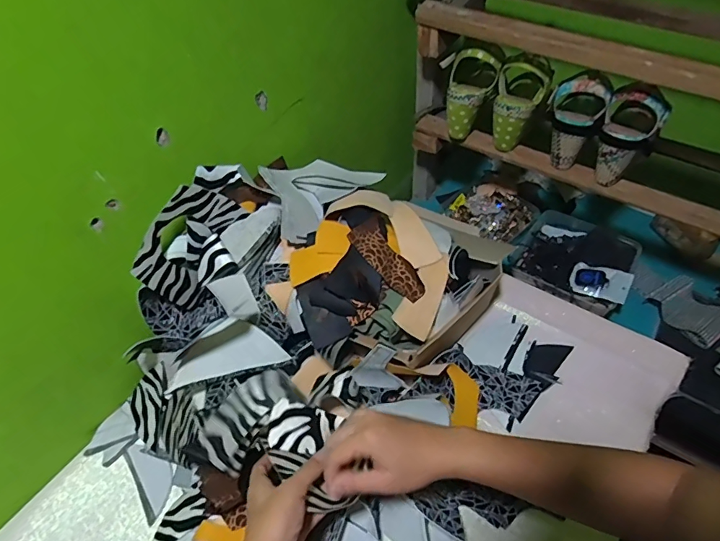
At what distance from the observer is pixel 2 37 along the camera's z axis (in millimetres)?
379

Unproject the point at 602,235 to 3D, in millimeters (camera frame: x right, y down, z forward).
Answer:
(470, -68, 885)

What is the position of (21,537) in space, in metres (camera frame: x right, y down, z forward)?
(-0.395, 0.312, 0.572)

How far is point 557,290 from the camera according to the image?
823 millimetres

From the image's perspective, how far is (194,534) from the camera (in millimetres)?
538

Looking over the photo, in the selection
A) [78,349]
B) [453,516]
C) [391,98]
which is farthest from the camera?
[391,98]

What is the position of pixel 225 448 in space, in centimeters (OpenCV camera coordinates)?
(-13.4, 17.8, 48.0)

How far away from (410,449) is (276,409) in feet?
0.484

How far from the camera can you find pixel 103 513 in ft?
1.892

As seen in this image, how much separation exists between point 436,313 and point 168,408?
0.366 m

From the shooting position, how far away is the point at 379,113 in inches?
37.08

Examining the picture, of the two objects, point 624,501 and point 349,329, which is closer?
point 624,501

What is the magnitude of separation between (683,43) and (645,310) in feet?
1.473

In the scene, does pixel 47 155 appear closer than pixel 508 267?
Yes

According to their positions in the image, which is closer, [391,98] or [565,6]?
[565,6]

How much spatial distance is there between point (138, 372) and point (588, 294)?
2.386 feet

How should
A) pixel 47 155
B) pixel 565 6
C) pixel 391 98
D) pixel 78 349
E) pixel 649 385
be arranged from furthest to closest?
pixel 391 98 > pixel 565 6 > pixel 649 385 > pixel 78 349 > pixel 47 155

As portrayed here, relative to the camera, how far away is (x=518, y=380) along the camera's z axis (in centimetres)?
63.1

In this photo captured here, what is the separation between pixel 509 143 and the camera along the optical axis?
2.551 feet

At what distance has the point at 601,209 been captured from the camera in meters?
1.036

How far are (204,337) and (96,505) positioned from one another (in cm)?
24.1

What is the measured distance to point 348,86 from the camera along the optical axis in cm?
86.2

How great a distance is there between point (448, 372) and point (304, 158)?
1.401 feet
